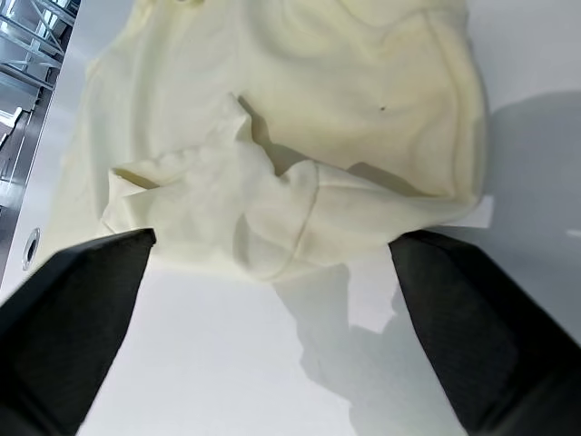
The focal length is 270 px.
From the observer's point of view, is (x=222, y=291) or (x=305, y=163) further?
(x=222, y=291)

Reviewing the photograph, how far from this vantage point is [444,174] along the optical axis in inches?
3.31

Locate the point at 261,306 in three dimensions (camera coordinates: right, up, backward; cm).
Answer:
(-1.5, -4.0, -14.4)

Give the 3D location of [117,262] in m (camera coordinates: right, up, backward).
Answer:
(-0.050, -0.009, -0.080)

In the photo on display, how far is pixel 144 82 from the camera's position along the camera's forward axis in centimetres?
26.1

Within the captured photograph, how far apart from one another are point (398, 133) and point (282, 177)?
1.75 inches

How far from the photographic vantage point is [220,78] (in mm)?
186

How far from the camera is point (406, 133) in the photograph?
94 mm

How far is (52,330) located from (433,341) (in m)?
0.086

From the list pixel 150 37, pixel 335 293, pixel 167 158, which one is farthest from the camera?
pixel 150 37

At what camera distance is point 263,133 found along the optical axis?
5.54 inches

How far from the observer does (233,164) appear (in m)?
0.130

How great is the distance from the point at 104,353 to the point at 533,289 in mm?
124

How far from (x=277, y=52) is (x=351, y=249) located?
0.437 ft

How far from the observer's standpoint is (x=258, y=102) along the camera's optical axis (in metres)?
0.153

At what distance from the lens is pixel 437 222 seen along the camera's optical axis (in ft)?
0.263

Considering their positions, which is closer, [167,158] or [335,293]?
[335,293]

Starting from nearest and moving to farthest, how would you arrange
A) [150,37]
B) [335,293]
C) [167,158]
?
[335,293]
[167,158]
[150,37]

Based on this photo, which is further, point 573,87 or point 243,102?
point 243,102

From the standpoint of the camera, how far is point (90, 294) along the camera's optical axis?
6.7 cm

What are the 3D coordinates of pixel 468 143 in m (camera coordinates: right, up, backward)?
(0.061, 0.029, -0.093)

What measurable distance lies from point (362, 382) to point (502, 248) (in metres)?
0.069

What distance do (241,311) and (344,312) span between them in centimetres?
6.1
